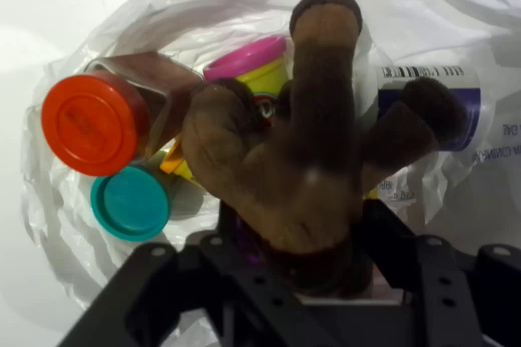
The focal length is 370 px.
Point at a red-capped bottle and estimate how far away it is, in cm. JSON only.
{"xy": [89, 124], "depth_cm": 15.3}
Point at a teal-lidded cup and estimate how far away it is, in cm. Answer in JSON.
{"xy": [132, 203], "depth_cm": 22.2}
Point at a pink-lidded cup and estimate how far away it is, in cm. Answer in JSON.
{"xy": [257, 61], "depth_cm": 19.4}
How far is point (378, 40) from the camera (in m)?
0.211
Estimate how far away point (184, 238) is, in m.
0.291
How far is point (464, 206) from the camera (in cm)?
22.5
